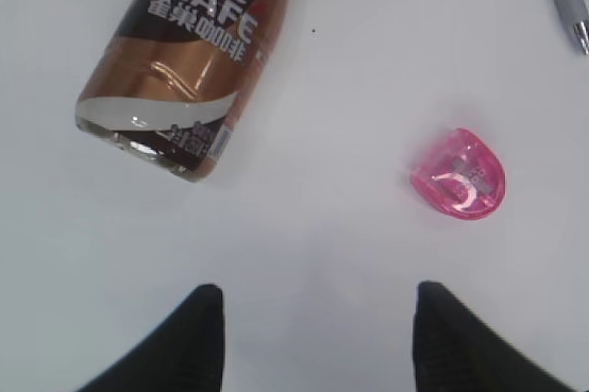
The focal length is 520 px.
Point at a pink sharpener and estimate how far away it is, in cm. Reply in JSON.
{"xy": [459, 176], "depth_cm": 24.7}
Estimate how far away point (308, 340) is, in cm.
26.1
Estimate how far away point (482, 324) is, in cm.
9.5
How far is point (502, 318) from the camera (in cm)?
27.0
